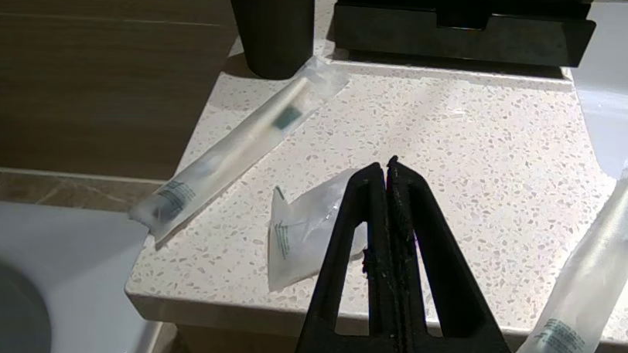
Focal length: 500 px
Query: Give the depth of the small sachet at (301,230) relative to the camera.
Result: 30.5 centimetres
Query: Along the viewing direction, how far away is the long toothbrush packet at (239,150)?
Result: 37.9 centimetres
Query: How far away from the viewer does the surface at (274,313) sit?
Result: 30.0 centimetres
